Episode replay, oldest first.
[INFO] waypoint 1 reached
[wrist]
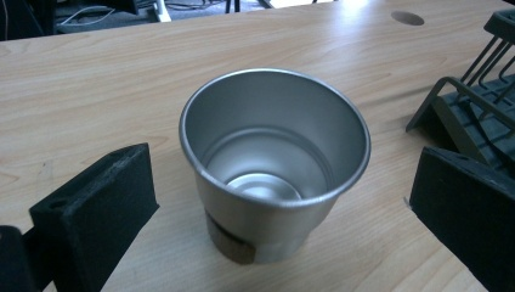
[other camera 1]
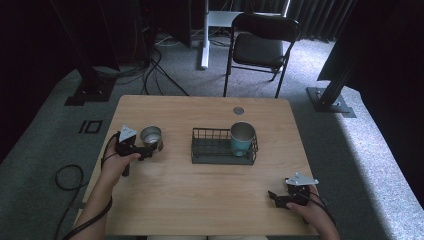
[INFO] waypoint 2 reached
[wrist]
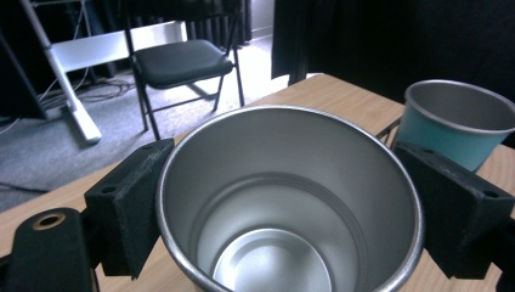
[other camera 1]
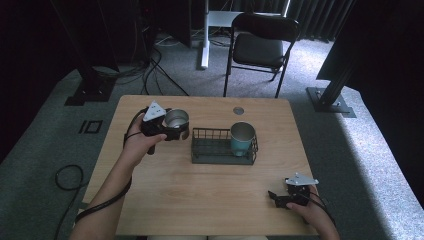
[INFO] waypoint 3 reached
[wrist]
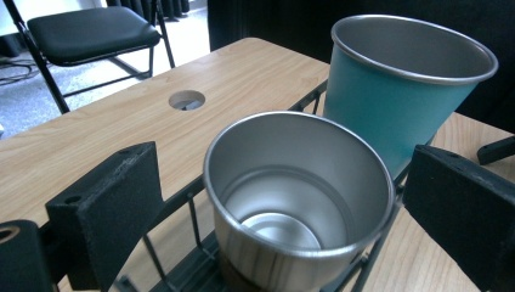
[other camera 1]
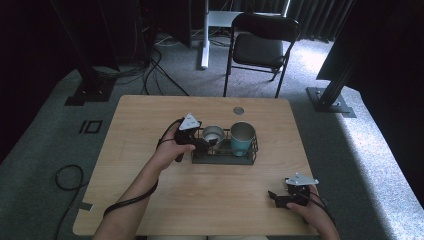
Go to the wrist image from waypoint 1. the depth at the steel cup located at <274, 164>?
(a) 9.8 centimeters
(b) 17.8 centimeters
(b)
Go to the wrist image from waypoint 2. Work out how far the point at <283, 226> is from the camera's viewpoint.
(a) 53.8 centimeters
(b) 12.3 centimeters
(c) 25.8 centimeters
(b)
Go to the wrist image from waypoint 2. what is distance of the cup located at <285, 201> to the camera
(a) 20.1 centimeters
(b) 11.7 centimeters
(b)
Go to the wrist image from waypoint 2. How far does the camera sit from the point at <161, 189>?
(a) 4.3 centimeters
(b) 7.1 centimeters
(b)
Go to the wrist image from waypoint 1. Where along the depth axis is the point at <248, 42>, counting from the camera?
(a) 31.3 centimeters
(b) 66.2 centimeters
(a)
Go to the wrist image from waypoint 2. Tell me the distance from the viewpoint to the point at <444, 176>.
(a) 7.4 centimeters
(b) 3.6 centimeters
(a)
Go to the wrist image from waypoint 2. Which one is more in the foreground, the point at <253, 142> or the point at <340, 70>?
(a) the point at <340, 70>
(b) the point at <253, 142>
(b)
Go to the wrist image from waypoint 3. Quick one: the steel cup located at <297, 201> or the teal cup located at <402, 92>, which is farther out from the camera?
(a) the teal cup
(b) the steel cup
(b)
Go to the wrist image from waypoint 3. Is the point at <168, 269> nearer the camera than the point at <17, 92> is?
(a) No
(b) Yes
(b)
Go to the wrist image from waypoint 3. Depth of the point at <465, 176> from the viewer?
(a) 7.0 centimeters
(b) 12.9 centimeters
(a)
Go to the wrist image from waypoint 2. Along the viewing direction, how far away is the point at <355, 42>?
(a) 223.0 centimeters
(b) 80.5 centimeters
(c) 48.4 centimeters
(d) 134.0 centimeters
(d)
